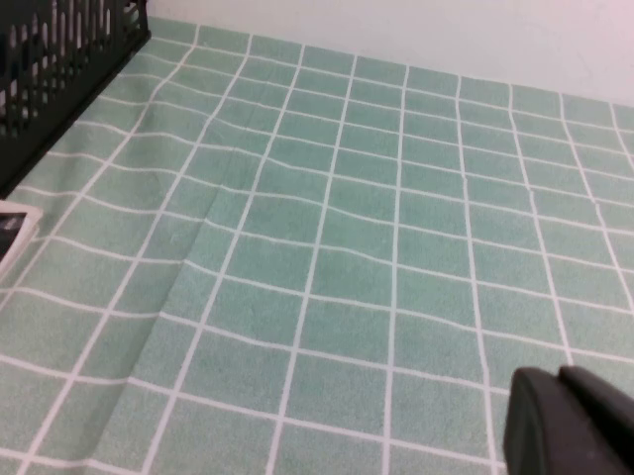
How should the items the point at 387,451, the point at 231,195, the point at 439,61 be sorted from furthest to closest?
the point at 439,61 > the point at 231,195 > the point at 387,451

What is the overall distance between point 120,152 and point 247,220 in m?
0.10

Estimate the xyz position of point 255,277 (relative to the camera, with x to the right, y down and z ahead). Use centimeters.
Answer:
(-3.0, 1.8, 32.8)

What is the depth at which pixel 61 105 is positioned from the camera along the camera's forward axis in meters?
0.39

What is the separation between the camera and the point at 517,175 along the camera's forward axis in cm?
45.2

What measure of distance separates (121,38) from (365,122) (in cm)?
20.0

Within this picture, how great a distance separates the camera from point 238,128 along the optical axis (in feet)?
1.42

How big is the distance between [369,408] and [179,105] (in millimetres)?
273

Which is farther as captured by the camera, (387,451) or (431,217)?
(431,217)

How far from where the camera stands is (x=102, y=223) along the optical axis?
33.9 centimetres

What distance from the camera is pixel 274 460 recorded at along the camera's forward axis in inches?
10.00

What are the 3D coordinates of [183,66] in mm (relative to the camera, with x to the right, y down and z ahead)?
(-101, -145, 487)

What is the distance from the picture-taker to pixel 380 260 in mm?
357

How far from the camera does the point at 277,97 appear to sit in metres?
0.48

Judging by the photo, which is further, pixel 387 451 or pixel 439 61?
pixel 439 61

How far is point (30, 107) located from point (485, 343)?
292mm

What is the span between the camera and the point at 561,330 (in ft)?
1.11

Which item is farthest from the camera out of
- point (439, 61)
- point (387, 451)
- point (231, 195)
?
point (439, 61)

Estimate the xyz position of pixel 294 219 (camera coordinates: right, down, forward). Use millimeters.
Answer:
(-9, -16, 371)

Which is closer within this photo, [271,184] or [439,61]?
[271,184]

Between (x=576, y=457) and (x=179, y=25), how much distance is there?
1.750ft

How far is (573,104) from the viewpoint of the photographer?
550 mm

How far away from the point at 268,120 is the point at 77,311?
0.22m
